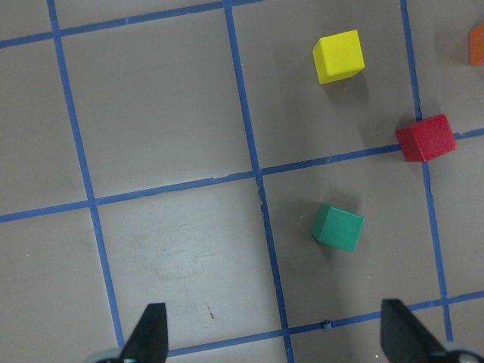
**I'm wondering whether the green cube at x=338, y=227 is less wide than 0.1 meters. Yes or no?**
Yes

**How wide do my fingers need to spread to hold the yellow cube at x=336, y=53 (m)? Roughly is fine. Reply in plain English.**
Probably around 0.06 meters.

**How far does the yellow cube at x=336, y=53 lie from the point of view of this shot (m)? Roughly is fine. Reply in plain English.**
Looks like 0.45 meters.

